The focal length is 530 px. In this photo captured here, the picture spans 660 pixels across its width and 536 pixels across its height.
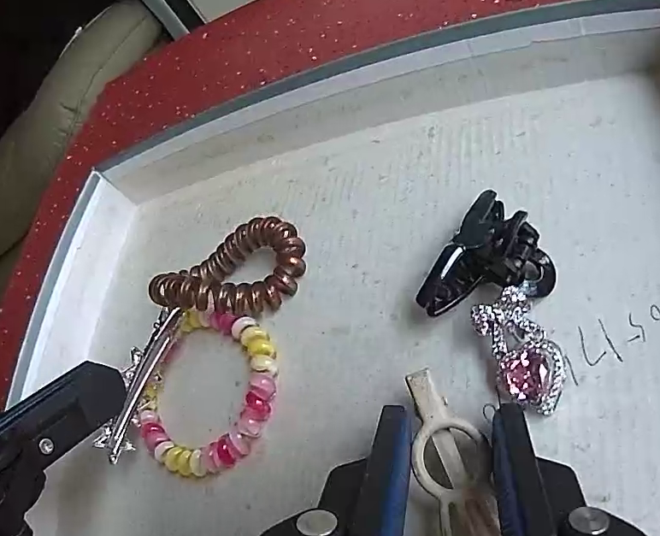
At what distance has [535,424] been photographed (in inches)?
4.69

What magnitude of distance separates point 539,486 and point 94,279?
0.24 metres

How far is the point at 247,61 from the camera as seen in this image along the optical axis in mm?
318

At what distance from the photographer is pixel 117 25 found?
91.3cm

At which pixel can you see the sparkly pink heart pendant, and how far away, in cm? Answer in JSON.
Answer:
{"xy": [525, 362], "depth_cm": 12.0}

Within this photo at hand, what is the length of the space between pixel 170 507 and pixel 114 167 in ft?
0.57

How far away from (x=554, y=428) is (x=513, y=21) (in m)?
0.13

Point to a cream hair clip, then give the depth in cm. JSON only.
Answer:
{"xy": [450, 478], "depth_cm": 11.8}

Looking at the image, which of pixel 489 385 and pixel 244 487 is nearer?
pixel 489 385

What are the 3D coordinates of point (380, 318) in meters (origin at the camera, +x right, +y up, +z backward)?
(0.015, -0.015, -0.160)

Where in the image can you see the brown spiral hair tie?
(232,273)

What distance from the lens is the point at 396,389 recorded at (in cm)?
14.5

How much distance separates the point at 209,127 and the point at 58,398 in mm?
132

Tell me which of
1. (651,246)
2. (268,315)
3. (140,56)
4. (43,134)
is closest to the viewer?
(651,246)

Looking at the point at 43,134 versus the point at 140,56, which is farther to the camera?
the point at 140,56

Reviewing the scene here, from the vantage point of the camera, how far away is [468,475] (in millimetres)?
117

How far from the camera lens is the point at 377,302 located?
164 millimetres

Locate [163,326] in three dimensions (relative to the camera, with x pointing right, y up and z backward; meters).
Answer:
(-0.065, -0.022, -0.196)

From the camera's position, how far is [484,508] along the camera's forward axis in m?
0.11

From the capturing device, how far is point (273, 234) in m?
0.18

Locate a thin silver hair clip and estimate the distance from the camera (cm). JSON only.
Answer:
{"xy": [142, 375], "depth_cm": 19.3}
